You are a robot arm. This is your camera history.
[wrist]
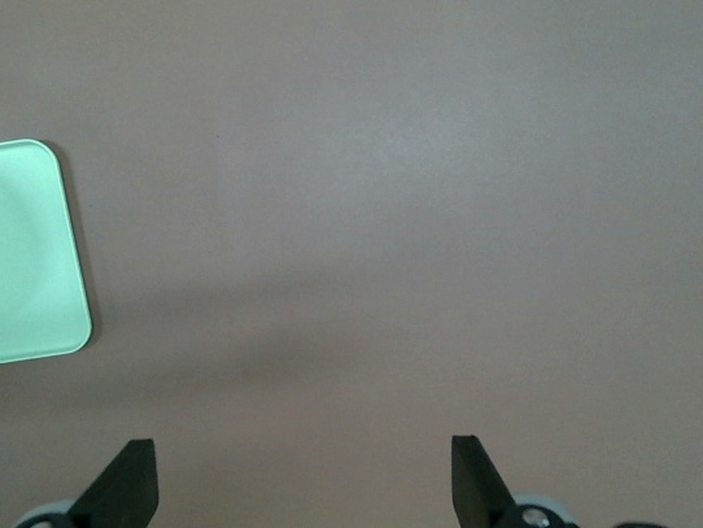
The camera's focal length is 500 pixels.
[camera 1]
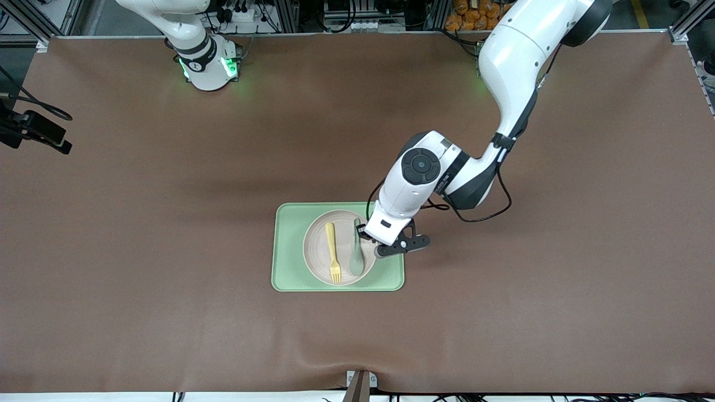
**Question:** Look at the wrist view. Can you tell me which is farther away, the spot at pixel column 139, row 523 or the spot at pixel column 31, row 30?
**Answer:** spot at pixel column 31, row 30

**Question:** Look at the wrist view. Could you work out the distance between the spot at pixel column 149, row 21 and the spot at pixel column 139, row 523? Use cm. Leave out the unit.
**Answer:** 60.1

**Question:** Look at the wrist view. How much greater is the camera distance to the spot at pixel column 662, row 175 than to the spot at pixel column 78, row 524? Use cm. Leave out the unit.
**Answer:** 51.4

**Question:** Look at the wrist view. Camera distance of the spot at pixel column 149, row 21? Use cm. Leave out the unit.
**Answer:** 58.2

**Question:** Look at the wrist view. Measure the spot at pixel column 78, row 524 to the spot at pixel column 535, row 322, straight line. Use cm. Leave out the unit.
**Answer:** 60.7

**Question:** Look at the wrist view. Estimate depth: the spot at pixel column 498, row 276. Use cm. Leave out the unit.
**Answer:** 63.3

